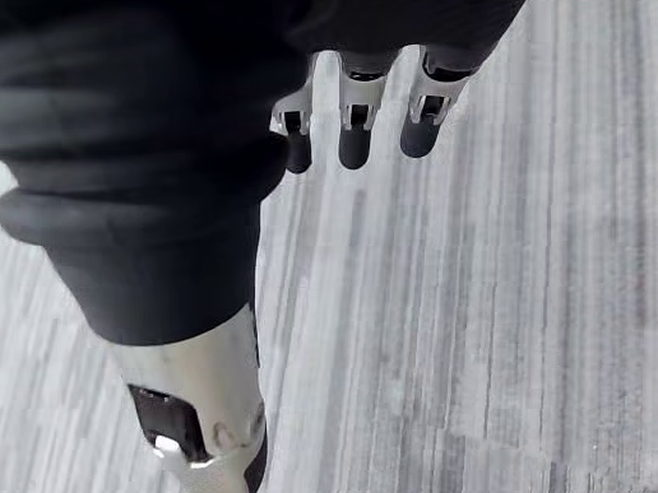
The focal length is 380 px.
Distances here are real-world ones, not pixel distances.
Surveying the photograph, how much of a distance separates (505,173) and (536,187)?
49 mm

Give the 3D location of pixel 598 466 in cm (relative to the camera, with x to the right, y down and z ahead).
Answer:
(32.1, 26.4, 48.9)

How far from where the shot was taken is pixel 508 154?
62.4cm

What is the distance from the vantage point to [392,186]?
724 millimetres

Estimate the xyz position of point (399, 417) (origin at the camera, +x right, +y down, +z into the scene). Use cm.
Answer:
(11.0, 26.9, 62.2)

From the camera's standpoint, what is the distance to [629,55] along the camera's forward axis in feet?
1.852

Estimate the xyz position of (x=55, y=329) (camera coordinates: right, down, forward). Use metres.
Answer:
(-0.978, 0.297, 1.301)

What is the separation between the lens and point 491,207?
61.9 cm

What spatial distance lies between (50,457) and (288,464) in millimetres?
939

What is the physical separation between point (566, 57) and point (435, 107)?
633 millimetres

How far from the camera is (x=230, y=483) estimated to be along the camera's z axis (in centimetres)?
7.5

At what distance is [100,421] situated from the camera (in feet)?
3.388

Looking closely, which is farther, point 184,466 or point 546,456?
point 546,456

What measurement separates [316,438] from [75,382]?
89.8cm

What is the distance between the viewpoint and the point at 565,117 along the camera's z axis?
0.592 m

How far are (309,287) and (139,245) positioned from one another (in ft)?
2.403

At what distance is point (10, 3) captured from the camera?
0.100ft

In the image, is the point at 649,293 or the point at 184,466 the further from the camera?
the point at 649,293

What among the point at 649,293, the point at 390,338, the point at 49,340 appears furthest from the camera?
the point at 49,340

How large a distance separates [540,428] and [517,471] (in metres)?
0.065

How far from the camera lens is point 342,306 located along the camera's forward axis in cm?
72.3

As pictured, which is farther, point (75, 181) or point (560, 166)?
point (560, 166)

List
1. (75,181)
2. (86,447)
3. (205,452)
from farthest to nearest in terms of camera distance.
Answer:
(86,447) → (205,452) → (75,181)
